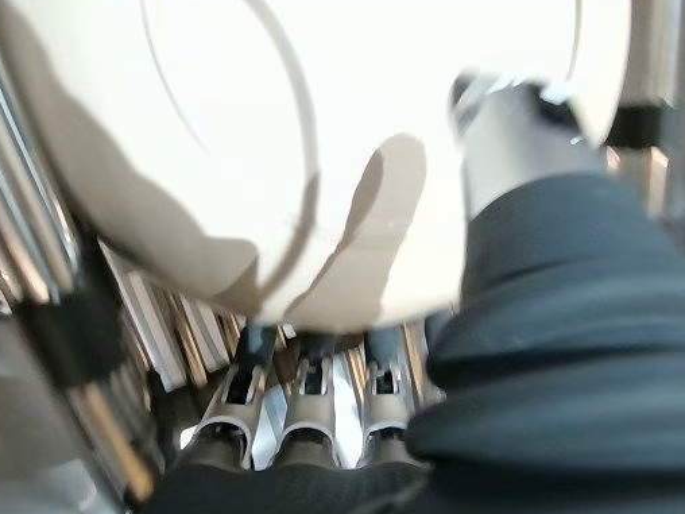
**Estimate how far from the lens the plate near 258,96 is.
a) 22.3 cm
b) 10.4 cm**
b)

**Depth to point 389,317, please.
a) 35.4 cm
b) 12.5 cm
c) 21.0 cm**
b)

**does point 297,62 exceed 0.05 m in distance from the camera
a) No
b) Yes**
b)

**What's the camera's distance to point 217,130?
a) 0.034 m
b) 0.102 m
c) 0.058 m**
b)

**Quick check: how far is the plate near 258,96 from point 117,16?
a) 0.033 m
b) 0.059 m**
a)

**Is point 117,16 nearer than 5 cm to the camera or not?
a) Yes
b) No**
b)

